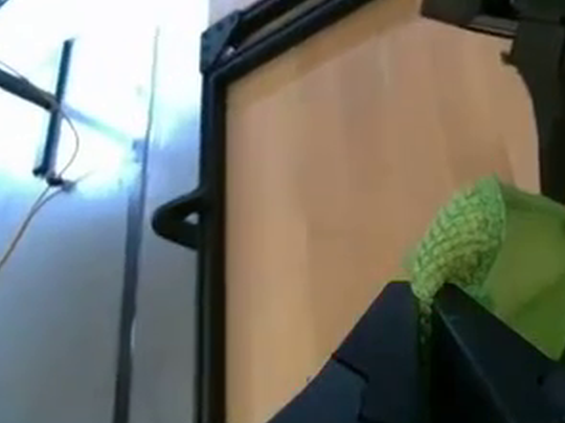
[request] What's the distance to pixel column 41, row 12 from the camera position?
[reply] 12.8ft.
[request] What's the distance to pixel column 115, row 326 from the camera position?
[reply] 7.4ft.
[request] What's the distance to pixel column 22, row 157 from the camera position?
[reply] 10.7ft.
